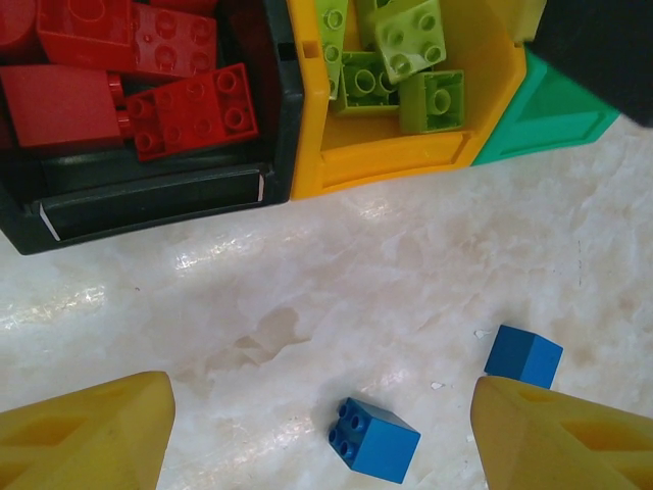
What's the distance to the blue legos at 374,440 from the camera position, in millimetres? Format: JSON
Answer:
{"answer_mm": 231}
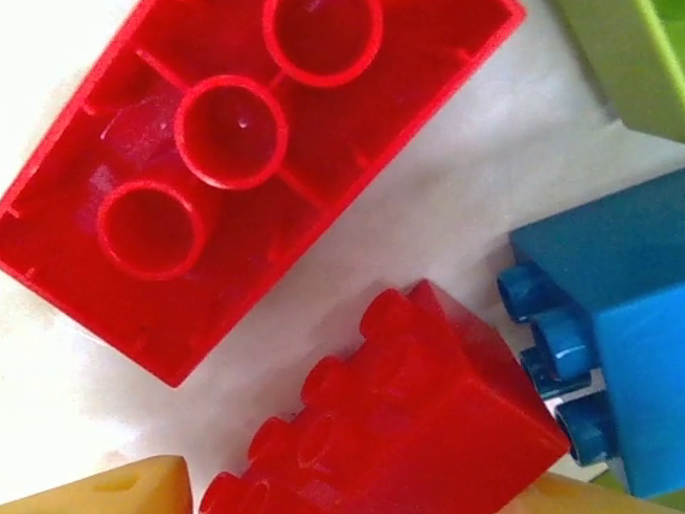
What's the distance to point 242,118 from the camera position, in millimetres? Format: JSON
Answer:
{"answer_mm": 68}
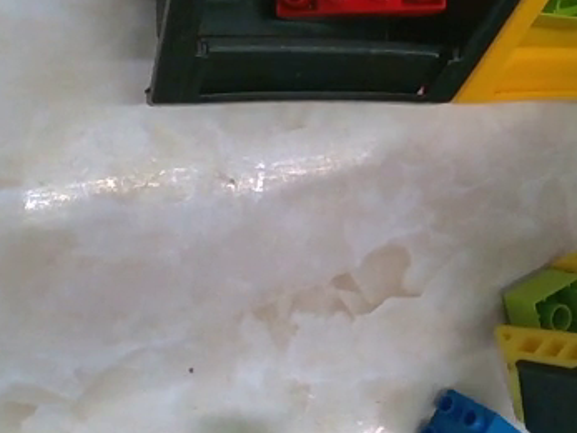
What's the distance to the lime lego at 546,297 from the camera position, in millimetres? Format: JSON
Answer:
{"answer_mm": 305}
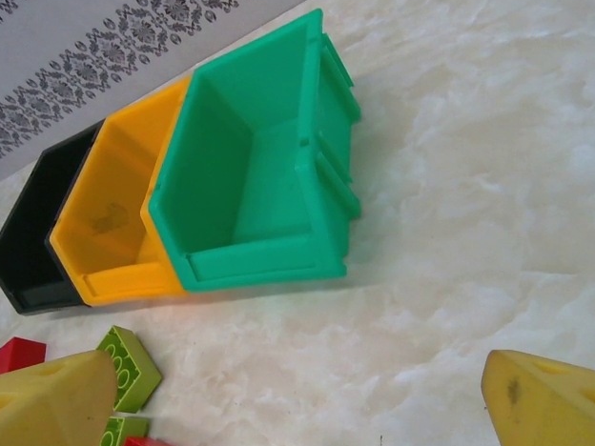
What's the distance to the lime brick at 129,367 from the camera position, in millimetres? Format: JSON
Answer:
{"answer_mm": 276}
